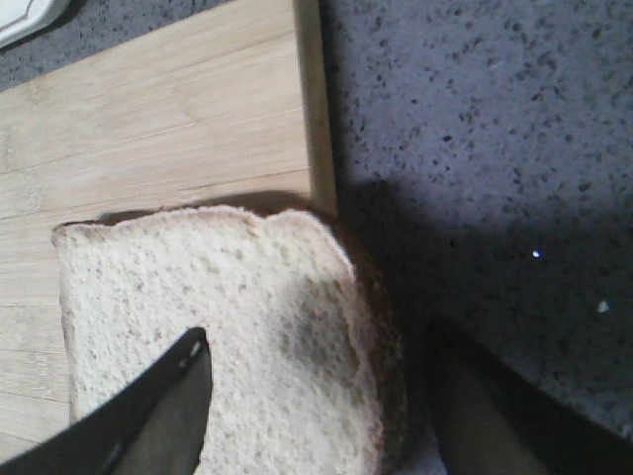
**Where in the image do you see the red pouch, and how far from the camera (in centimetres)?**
I can't answer that: there isn't a red pouch in the photo.

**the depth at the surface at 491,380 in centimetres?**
Roughly 8.4cm from the viewpoint.

